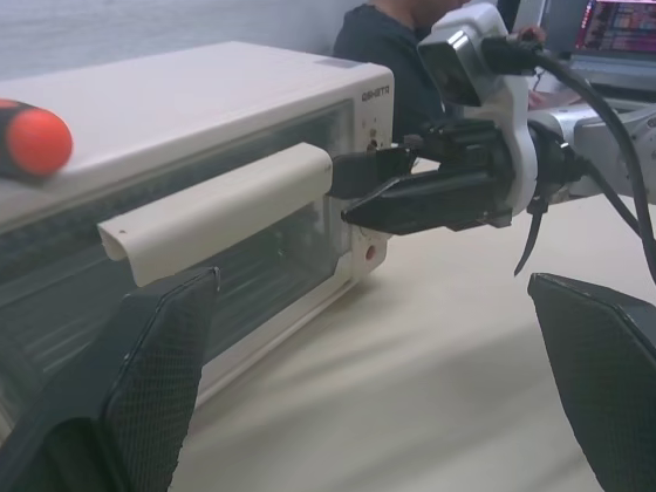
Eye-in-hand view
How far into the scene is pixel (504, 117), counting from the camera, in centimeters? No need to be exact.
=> Roughly 24 centimeters.
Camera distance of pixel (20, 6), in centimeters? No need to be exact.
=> Roughly 72 centimeters.
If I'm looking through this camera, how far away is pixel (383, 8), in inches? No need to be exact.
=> Roughly 40 inches.
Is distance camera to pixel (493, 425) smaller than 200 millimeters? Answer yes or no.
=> No.
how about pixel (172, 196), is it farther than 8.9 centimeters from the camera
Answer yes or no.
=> Yes.
